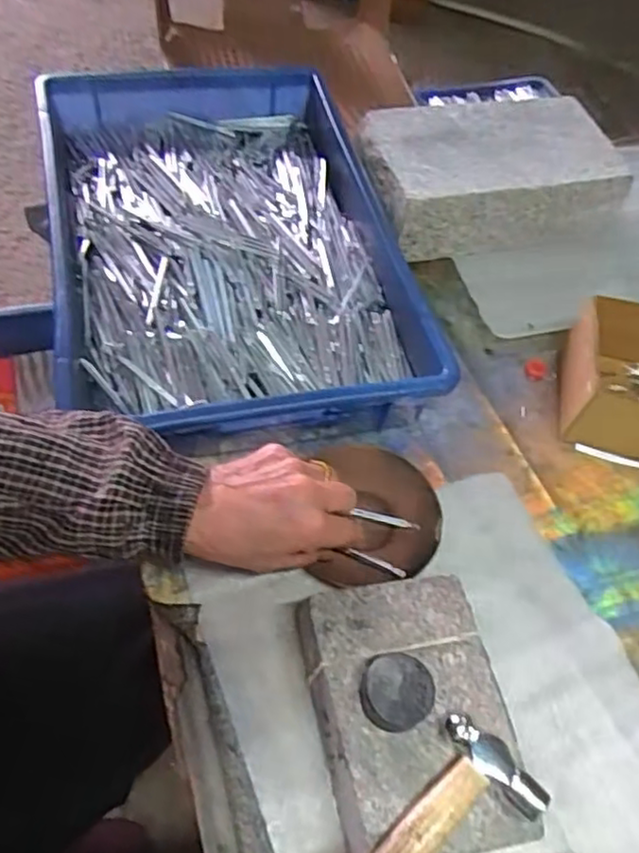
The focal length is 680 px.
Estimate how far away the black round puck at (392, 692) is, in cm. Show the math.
Endpoints: (397, 652), (397, 733)
True size ≈ 4.5 cm
Size in pixels = 733 - 652 = 81 px
Depth = focal length × true size / size in pixels = 680 × 4.5 / 81 = 37.8 cm
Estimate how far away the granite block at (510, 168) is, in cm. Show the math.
Endpoints: (376, 191), (624, 160)
True size ≈ 25.8 cm
Size in pixels = √((624 - 376)² + (191 - 160)²) = 250 px
Depth = focal length × true size / size in pixels = 680 × 25.8 / 250 = 70.2 cm
